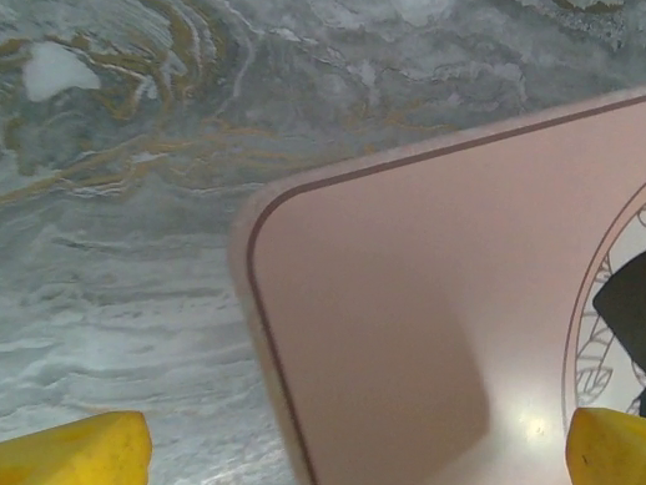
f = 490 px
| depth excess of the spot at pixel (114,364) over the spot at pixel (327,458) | 0.072 m |
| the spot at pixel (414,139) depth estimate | 0.188 m |
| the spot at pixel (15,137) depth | 0.160 m |
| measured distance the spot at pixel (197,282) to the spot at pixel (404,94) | 0.104 m |
